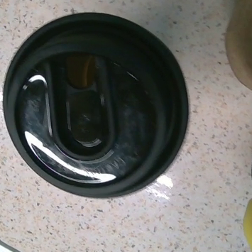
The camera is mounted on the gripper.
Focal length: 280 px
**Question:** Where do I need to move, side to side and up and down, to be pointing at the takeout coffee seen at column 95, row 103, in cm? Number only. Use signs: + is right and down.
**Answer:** (-0.4, -2.4)

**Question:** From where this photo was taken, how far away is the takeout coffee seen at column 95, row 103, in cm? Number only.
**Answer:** 11.3

